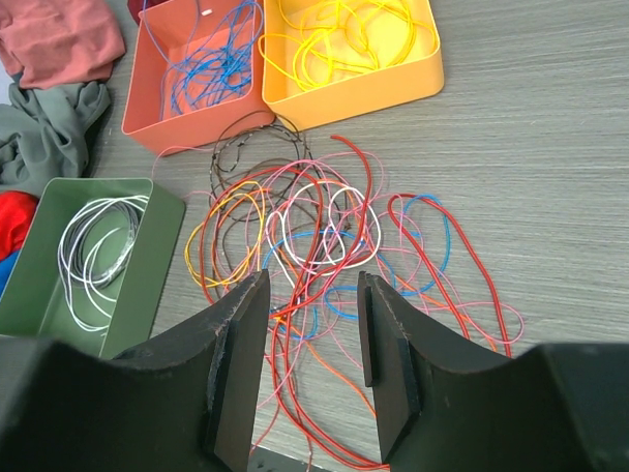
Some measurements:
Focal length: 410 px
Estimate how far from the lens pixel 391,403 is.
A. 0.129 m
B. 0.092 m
B
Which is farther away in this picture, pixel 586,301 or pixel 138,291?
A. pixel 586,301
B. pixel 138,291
B
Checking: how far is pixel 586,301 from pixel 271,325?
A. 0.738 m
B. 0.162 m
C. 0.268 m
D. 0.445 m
C
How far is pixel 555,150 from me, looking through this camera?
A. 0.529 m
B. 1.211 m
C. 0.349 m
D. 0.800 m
C
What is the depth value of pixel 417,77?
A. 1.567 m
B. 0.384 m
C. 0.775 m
B
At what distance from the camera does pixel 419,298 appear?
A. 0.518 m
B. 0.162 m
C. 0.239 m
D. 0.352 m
D
